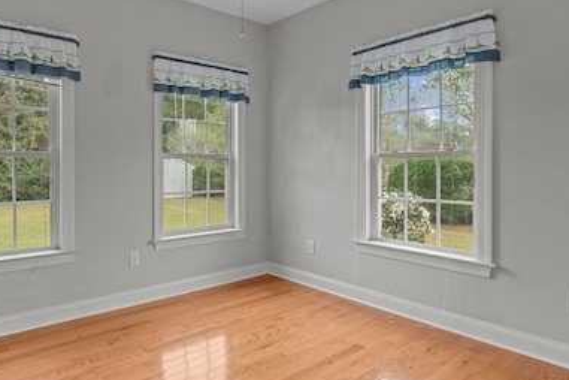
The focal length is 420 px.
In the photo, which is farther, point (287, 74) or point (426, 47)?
point (287, 74)

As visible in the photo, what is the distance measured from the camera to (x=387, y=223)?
3.69 meters

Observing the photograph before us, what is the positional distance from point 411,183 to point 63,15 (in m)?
3.01

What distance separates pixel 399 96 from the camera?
3.53 m

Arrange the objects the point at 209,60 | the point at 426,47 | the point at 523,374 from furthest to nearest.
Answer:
1. the point at 209,60
2. the point at 426,47
3. the point at 523,374

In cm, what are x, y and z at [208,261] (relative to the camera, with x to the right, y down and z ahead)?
(-75, 68, 403)

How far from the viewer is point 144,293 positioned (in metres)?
3.54

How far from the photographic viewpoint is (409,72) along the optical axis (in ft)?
10.8

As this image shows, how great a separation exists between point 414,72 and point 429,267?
57.7 inches

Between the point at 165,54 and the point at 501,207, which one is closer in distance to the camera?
the point at 501,207

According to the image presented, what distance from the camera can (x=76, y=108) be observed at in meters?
3.06

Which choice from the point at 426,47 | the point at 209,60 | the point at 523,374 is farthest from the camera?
the point at 209,60

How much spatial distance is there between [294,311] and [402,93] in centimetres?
197

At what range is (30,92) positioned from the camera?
2912mm

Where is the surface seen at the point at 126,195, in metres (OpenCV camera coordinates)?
(-1.34, 0.04, 3.40)

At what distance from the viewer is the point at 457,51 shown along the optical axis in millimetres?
2998

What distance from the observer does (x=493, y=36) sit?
2851mm

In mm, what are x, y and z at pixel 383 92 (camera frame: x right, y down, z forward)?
(815, -839, 3634)

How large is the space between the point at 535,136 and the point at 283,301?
7.32ft

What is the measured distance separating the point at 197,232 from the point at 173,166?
2.21 feet

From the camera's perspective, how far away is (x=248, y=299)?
3698mm

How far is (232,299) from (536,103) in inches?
105

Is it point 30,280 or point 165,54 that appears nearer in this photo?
point 30,280
